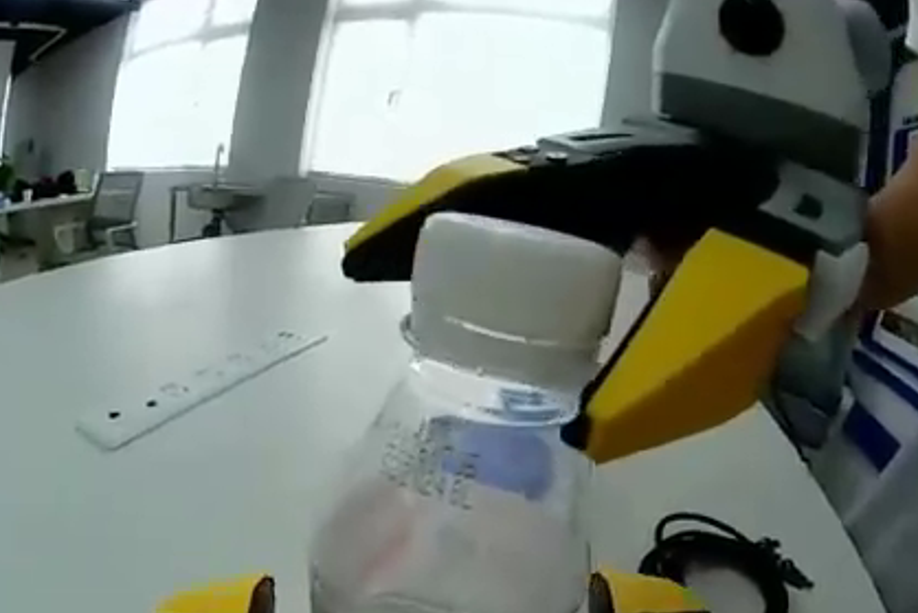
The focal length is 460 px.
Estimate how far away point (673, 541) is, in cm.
25.1
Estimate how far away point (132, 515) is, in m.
0.209
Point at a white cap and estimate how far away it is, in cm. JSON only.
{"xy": [512, 275], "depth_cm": 5.9}
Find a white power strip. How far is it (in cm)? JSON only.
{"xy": [200, 389], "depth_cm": 35.1}
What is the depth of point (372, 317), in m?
0.594
